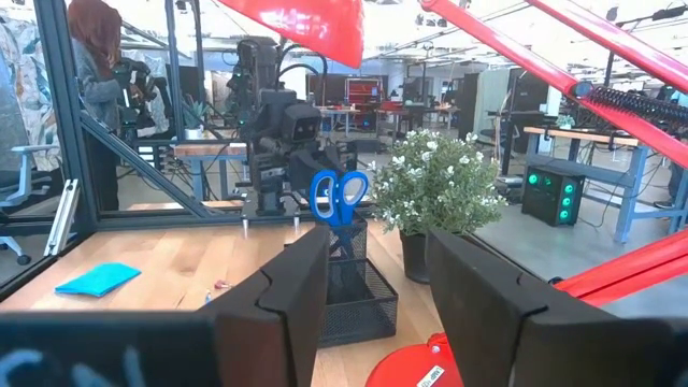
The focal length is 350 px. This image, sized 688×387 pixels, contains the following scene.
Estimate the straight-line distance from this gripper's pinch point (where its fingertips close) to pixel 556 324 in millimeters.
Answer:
61

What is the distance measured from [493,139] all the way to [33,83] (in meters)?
4.491

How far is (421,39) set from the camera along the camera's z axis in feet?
14.014

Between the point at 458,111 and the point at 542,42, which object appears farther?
the point at 458,111

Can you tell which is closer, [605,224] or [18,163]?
[18,163]

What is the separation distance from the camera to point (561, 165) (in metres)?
3.370

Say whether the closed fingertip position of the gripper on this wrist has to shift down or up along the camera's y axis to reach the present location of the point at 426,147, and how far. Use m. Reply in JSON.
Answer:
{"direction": "up", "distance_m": 0.079}

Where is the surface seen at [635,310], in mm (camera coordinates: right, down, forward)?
(1598, 647, 1894)

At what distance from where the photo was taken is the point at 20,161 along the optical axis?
99.87 inches

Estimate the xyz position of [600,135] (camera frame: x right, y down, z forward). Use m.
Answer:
(2.223, -0.479, 2.998)

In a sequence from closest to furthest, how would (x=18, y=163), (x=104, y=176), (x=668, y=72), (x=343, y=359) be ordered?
(x=668, y=72), (x=343, y=359), (x=104, y=176), (x=18, y=163)

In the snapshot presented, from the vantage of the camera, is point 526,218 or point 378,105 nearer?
point 526,218

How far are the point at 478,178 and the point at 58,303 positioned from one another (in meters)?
0.579

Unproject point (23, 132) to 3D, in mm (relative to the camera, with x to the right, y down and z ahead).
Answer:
(-2622, -481, 2854)

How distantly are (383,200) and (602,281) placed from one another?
0.277 meters

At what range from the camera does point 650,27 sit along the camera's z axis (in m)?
3.492

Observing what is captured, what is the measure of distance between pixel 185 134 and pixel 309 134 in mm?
1681

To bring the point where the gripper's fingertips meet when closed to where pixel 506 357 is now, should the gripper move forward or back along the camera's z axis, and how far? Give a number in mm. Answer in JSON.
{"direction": "back", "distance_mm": 46}

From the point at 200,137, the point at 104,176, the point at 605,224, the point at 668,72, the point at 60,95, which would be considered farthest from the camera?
the point at 605,224

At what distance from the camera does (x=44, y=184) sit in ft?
8.993

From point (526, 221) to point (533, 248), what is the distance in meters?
0.679

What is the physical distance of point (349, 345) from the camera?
1.282ft

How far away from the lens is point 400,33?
4.283 metres

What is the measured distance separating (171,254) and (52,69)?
1.292ft

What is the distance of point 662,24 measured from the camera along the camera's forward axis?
3419 mm

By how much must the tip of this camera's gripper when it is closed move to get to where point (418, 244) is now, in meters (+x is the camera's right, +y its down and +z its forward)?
(0.098, 0.057, 0.391)

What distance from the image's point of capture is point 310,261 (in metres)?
0.082
